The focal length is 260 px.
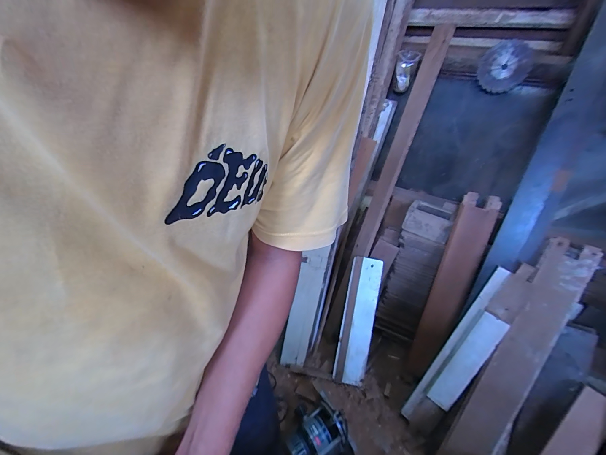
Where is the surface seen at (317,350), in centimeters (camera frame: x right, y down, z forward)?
(7.7, 63.3, 136.7)

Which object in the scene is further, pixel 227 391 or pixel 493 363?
pixel 493 363

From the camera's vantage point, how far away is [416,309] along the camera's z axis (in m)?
1.315

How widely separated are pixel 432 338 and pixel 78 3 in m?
1.454

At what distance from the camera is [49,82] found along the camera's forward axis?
11.5 cm

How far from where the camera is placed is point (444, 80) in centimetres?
116.3

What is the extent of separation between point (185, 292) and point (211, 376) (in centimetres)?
16.3

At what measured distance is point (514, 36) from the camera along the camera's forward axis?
1.024m

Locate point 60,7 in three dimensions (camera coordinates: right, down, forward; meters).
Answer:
(-0.103, -0.093, 0.112)

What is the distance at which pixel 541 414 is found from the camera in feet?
3.177

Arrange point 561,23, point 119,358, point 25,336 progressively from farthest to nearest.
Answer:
point 561,23, point 119,358, point 25,336

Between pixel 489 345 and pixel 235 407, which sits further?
pixel 489 345

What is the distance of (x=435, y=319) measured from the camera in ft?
4.000

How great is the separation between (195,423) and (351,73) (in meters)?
0.400

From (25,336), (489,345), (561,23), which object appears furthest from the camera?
(561,23)

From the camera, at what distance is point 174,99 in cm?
14.2

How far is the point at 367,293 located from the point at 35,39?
1287mm

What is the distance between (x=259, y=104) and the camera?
0.565ft

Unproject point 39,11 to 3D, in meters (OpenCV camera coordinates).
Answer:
(-0.109, -0.089, 0.109)

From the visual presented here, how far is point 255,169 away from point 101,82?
96mm

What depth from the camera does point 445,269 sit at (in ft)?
3.724

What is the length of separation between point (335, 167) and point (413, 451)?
1.229 meters

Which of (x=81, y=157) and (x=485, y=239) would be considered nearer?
(x=81, y=157)
